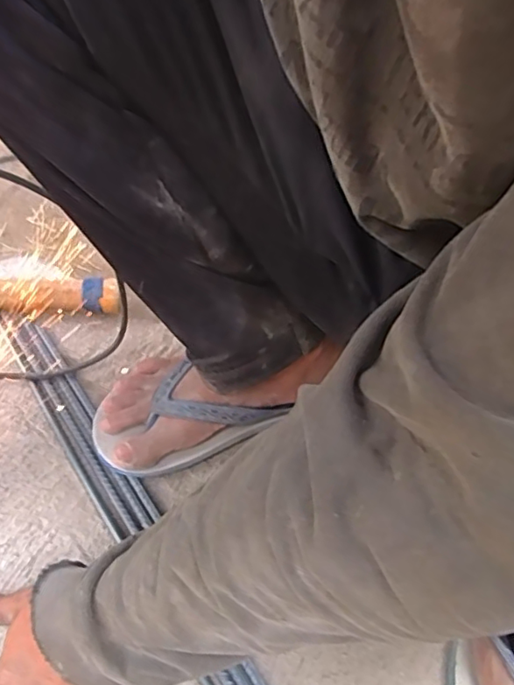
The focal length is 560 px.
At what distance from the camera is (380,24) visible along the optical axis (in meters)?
0.189

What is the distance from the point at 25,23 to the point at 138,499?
0.342m

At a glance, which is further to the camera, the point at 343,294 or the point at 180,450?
the point at 180,450

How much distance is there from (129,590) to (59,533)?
0.194 meters

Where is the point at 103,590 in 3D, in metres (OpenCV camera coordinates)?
(-0.087, 0.141, 0.297)

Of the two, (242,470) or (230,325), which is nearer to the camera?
(242,470)

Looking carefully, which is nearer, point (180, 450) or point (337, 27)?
point (337, 27)

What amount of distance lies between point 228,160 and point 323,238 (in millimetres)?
67

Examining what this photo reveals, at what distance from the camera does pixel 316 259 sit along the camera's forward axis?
344mm

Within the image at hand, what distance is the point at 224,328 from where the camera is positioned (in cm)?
43.6

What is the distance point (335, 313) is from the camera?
375 millimetres

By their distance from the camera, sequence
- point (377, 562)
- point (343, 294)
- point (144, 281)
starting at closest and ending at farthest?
1. point (377, 562)
2. point (343, 294)
3. point (144, 281)

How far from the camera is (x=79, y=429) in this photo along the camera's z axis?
0.509 metres

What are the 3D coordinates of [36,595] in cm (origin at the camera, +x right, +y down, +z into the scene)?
(-14.0, 16.0, 32.8)

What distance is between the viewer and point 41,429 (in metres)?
0.511

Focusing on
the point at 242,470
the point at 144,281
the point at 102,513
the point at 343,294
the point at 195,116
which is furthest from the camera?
the point at 102,513

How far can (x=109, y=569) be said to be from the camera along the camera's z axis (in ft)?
1.000

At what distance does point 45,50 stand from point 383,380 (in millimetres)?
213

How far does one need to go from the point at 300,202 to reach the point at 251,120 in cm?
4.8

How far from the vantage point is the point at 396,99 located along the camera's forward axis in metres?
0.197

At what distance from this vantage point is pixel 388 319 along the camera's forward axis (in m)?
0.197

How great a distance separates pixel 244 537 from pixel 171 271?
0.217m

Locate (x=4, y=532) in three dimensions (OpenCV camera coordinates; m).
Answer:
(-0.214, 0.161, 0.442)
